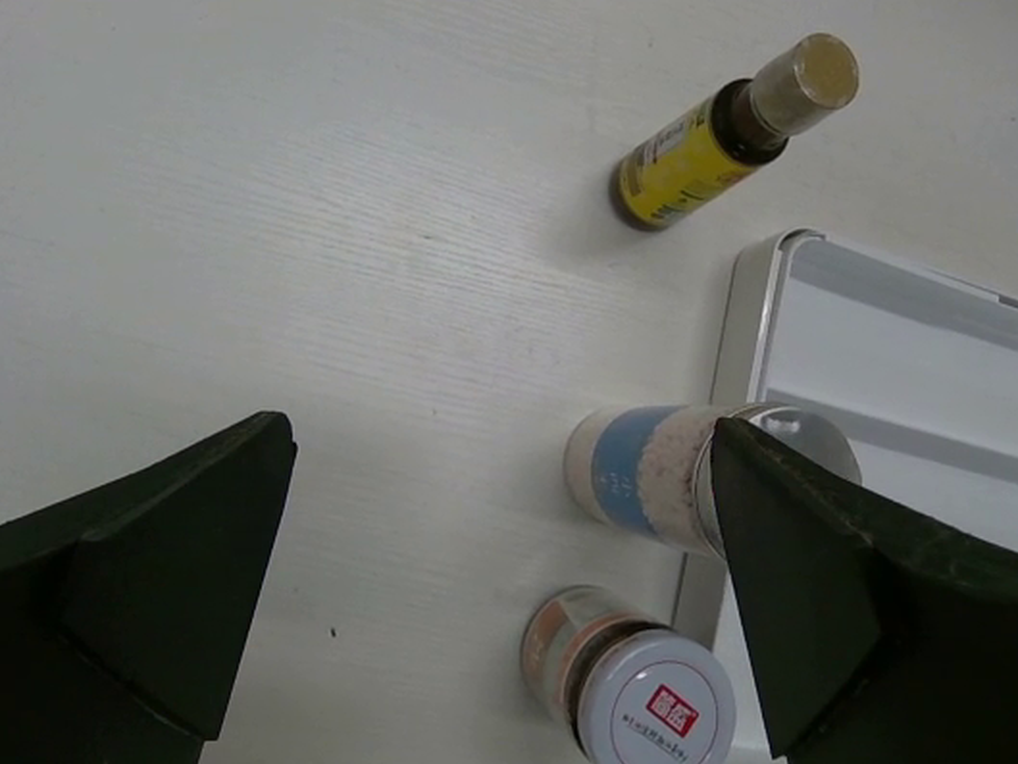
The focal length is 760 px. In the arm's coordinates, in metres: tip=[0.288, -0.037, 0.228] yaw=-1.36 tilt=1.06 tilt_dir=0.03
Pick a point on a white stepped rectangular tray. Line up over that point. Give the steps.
White stepped rectangular tray: pixel (993, 412)
Spot straight below the gripper: (374, 446)
Error right in the image ≈ 0.365 m
Error up in the image ≈ 0.022 m
Image right, in the arm's axes = (cos(yaw), sin(yaw)) = (cos(-1.36), sin(-1.36)) = (0.209, -0.978)
Image up, in the arm's axes = (-sin(yaw), cos(yaw)) = (0.978, 0.209)
Move = error right * image right + error up * image up = 0.365 * (0.209, -0.978) + 0.022 * (0.978, 0.209) = (0.098, -0.352) m
Goal = tip + move = (0.288, -0.037) + (0.098, -0.352) = (0.386, -0.389) m
Length of the move = sqrt(0.098^2 + (-0.352)^2) = 0.365 m
Lined up already (within 0.02 m)? 0.365 >= 0.02, so no
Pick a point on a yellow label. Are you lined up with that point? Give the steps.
Yellow label: pixel (682, 168)
Spot straight below the gripper: (374, 446)
Error right in the image ≈ 0.121 m
Error up in the image ≈ 0.121 m
Image right, in the arm's axes = (cos(yaw), sin(yaw)) = (cos(-1.36), sin(-1.36)) = (0.209, -0.978)
Image up, in the arm's axes = (-sin(yaw), cos(yaw)) = (0.978, 0.209)
Move = error right * image right + error up * image up = 0.121 * (0.209, -0.978) + 0.121 * (0.978, 0.209) = (0.144, -0.093) m
Goal = tip + move = (0.288, -0.037) + (0.144, -0.093) = (0.432, -0.130) m
Length of the move = sqrt(0.144^2 + (-0.093)^2) = 0.171 m
Lined up (within 0.02 m)? 0.171 >= 0.02, so no
